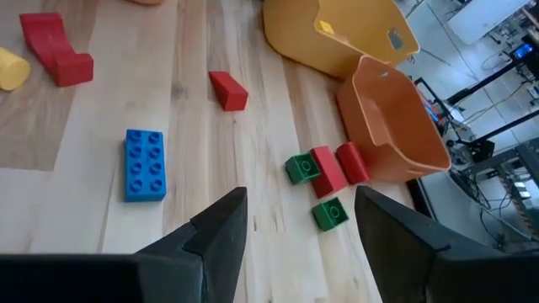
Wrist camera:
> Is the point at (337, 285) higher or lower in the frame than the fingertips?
In the frame, the point at (337, 285) appears lower than the fingertips.
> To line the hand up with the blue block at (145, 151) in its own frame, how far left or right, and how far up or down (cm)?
To center the blue block at (145, 151) on the tool axis, the gripper moves 12.9 cm left and 3.0 cm down.
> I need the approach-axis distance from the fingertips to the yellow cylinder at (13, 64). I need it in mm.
The remaining forward travel before the fingers are even with the yellow cylinder at (13, 64) is 131 mm.
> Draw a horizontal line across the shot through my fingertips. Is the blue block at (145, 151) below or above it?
The blue block at (145, 151) appears above the fingertips in the shot.
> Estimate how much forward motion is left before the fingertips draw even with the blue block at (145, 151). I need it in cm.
Along the tool axis, the blue block at (145, 151) sits beyond the tool tip by 13.6 cm.
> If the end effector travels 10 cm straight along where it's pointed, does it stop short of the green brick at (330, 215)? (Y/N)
Y.
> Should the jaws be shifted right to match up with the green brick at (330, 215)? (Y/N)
Y.
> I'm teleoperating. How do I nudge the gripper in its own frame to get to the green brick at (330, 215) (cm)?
Measured from the fingertips in the gripper's frame, the green brick at (330, 215) lies 5.6 cm right, 12.9 cm down and 18.3 cm forward.
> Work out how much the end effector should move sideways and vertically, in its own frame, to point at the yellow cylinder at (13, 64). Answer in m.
The sideways and vertical offset from the gripper's axis to the yellow cylinder at (13, 64) is 0.220 m left and 0.046 m up.
